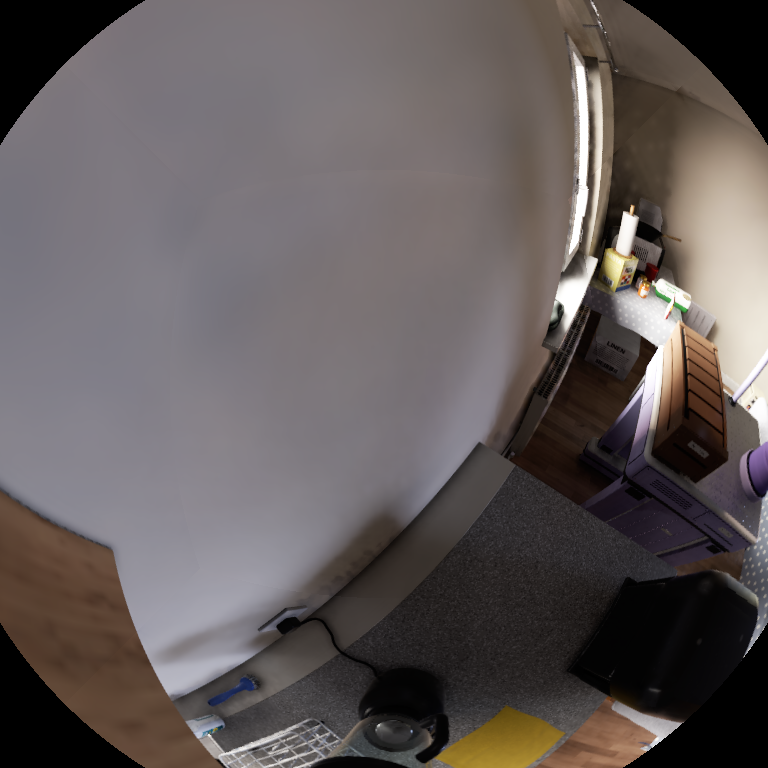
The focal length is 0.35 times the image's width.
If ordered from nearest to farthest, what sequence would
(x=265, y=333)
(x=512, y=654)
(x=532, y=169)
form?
(x=265, y=333) → (x=532, y=169) → (x=512, y=654)

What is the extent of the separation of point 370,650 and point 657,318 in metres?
2.021

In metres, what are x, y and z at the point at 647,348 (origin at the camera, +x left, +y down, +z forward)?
(-2.538, -0.342, 1.735)

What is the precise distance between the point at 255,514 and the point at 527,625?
609 millimetres

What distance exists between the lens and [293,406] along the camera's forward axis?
0.169m

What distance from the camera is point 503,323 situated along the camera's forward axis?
394 millimetres

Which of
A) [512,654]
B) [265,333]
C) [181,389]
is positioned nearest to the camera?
[181,389]

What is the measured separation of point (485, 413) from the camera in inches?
22.80

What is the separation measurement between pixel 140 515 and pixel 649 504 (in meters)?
1.189

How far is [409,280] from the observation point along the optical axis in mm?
192

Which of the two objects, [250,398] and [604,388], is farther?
[604,388]

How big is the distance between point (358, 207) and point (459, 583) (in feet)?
2.146

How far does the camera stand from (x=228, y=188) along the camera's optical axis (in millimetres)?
80

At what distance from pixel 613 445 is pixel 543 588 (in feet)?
3.759

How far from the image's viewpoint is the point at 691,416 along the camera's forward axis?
0.362m

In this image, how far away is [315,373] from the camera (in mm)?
170

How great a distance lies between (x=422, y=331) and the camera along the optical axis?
23.7 centimetres

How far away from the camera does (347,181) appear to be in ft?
0.383

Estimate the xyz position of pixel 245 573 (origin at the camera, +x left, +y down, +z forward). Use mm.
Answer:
(145, 199, 212)

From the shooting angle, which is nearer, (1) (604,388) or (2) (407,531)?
(2) (407,531)

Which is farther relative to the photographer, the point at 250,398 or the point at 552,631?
the point at 552,631

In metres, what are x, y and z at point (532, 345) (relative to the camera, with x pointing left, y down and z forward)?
(-0.407, -0.106, 0.667)

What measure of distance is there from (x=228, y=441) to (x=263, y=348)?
0.061 metres
